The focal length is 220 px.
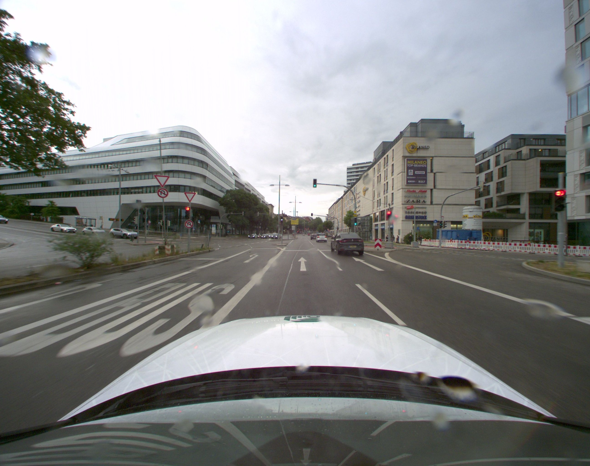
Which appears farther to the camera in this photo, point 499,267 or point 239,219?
point 239,219

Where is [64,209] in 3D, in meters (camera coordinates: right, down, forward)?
(-82.33, -7.65, 77.34)

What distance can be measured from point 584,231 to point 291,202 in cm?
6368

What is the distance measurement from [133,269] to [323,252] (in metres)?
11.8

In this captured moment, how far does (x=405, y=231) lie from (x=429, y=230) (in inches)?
300

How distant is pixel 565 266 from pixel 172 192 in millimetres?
63955

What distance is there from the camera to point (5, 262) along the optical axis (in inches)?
461

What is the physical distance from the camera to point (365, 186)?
234ft

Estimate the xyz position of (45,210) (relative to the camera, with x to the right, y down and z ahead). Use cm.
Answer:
(-7327, -602, 6372)

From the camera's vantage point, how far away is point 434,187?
4429cm

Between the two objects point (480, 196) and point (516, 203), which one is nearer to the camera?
point (516, 203)

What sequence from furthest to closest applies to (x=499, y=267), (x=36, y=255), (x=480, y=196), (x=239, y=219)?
(x=239, y=219)
(x=480, y=196)
(x=36, y=255)
(x=499, y=267)

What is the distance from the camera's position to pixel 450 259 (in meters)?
12.1

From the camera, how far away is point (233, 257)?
569 inches

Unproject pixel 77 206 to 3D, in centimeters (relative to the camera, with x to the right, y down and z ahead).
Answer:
(-6632, -750, 6593)

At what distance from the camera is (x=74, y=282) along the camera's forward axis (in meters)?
7.13

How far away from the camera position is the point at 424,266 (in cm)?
983

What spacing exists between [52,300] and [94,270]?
3464 mm

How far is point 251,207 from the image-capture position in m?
76.0

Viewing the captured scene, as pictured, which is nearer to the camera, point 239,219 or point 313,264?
point 313,264

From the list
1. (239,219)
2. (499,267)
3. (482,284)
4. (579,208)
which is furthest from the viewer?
(239,219)

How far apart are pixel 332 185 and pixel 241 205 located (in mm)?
55927

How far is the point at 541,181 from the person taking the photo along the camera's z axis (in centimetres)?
4451
